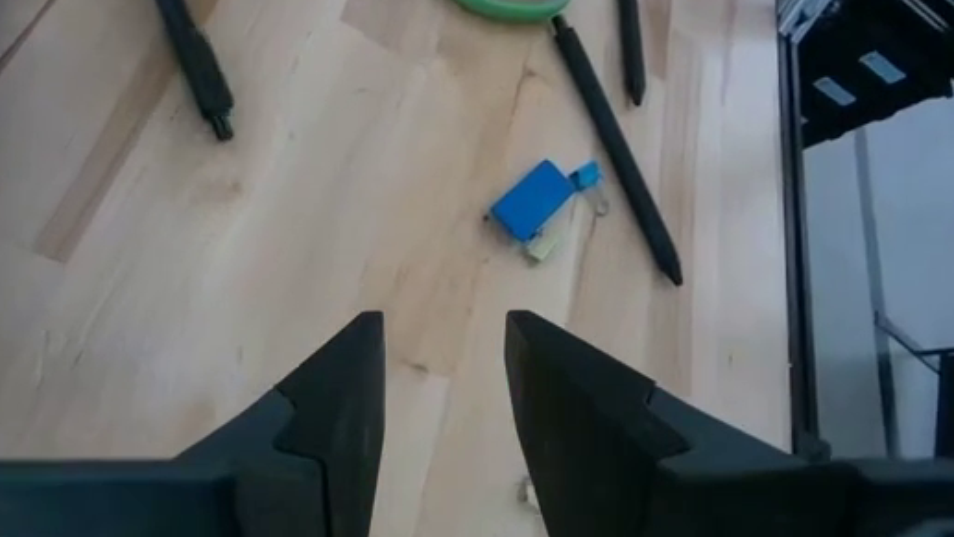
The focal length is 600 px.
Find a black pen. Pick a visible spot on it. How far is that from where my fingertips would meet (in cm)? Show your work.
Where the fingertips would meet: at (448, 337), depth ≈ 11.0 cm
Black pen: at (643, 207), depth ≈ 28.5 cm
Forward = object depth - fingertip depth = 28.5 - 11.0 = 17.5 cm
Right of the fingertips ≈ 10.9 cm
Down from the fingertips ≈ -3.1 cm
Straight-line distance = √(forward² + right² + down²) = √(17.5² + 10.9² + (-3.1)²) = 20.8 cm
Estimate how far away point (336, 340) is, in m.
0.091
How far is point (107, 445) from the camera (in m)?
0.165
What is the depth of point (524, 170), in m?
0.266
